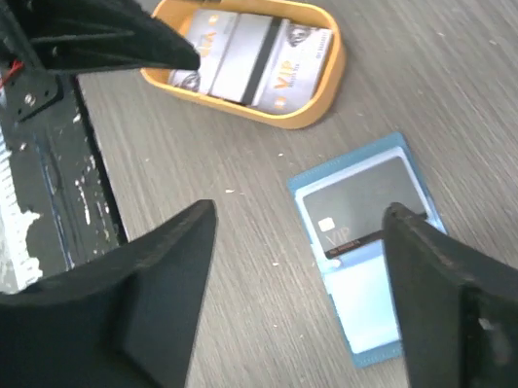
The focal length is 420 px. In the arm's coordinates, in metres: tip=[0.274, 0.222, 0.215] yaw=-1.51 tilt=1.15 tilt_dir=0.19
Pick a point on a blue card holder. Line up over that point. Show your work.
Blue card holder: pixel (353, 271)
Going straight down, the gripper lands at: (366, 244)
Error right in the image: about -0.010 m
Error up in the image: about -0.020 m
Image right, in the arm's axes = (cos(yaw), sin(yaw)) = (cos(-1.51), sin(-1.51)) = (0.061, -0.998)
Image up, in the arm's axes = (-sin(yaw), cos(yaw)) = (0.998, 0.061)
Move = error right * image right + error up * image up = -0.010 * (0.061, -0.998) + (-0.020) * (0.998, 0.061) = (-0.021, 0.009) m
New position = tip + move = (0.274, 0.222) + (-0.021, 0.009) = (0.253, 0.231) m
Distance to move = sqrt((-0.021)^2 + 0.009^2) = 0.023 m
Lined up already (within 0.02 m)? 0.023 >= 0.02, so no
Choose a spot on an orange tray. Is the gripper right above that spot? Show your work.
Orange tray: pixel (176, 9)
Going straight down, the gripper lands at: (366, 244)
Error right in the image: about -0.172 m
Error up in the image: about 0.228 m
Image right, in the arm's axes = (cos(yaw), sin(yaw)) = (cos(-1.51), sin(-1.51)) = (0.061, -0.998)
Image up, in the arm's axes = (-sin(yaw), cos(yaw)) = (0.998, 0.061)
Move = error right * image right + error up * image up = -0.172 * (0.061, -0.998) + 0.228 * (0.998, 0.061) = (0.217, 0.186) m
New position = tip + move = (0.274, 0.222) + (0.217, 0.186) = (0.491, 0.408) m
Distance to move = sqrt(0.217^2 + 0.186^2) = 0.286 m
Lined up (within 0.02 m)? 0.286 >= 0.02, so no
